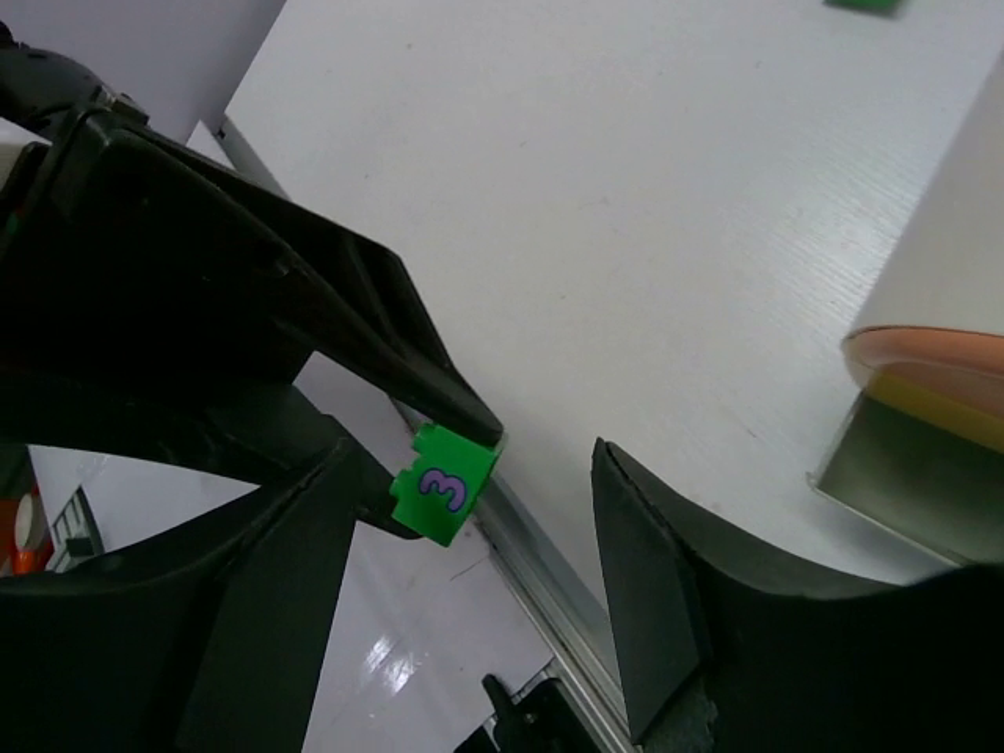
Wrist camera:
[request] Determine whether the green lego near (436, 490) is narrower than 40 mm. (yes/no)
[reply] Yes
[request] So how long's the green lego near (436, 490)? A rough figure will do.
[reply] 32 mm
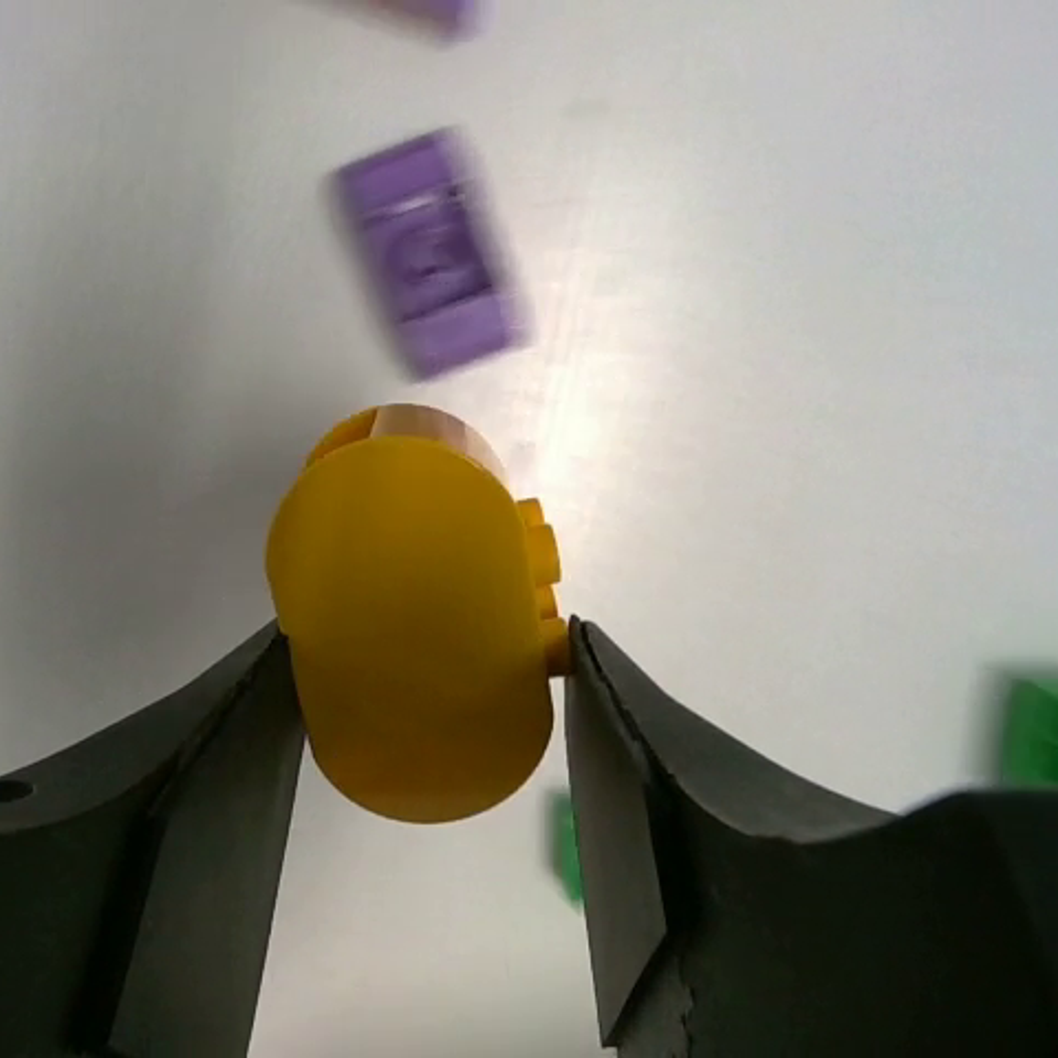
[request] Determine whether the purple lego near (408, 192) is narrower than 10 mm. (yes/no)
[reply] No
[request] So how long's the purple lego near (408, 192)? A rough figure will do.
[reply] 58 mm
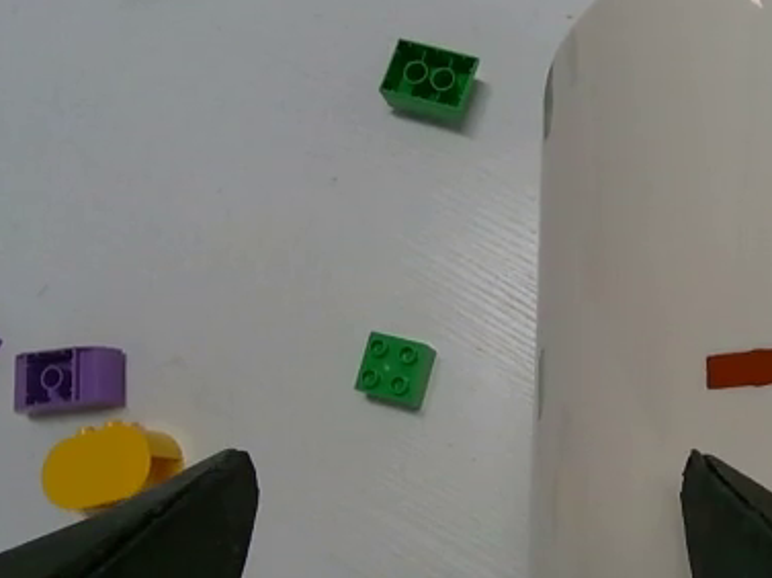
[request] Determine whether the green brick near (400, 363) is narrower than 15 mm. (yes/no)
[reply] No
